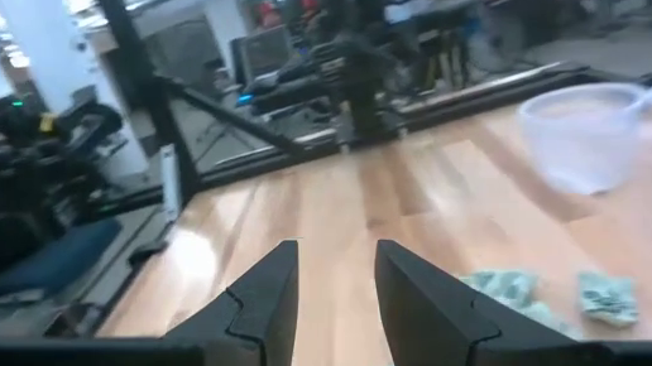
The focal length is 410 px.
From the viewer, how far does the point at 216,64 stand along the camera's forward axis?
14.332ft

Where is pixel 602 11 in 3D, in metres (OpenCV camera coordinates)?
(2.342, -1.458, 3.636)

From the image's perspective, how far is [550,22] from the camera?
11.598 ft

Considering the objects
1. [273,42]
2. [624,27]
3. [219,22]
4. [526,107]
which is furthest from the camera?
[219,22]

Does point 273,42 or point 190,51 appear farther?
point 190,51

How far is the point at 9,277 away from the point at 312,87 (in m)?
1.367

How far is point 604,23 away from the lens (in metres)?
3.664

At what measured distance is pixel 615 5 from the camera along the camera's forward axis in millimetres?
3606

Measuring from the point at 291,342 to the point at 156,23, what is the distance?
4.816 meters

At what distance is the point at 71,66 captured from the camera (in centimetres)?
355.4

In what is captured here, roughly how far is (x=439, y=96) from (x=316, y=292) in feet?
1.784

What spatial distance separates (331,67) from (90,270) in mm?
1458

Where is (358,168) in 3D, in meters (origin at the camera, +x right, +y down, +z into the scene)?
(0.050, -0.023, 0.658)

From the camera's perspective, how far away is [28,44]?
3.427 metres

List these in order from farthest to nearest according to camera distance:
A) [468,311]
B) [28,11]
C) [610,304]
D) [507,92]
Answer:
[28,11]
[507,92]
[610,304]
[468,311]

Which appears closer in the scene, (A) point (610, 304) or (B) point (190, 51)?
(A) point (610, 304)

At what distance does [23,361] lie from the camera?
34 mm

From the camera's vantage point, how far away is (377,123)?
0.730m

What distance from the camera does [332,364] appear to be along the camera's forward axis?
314 millimetres

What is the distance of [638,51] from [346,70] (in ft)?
11.624

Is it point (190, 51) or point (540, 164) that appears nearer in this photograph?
point (540, 164)

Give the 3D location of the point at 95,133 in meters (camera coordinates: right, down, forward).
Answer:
(-0.523, -0.113, 0.894)

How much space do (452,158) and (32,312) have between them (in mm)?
1565
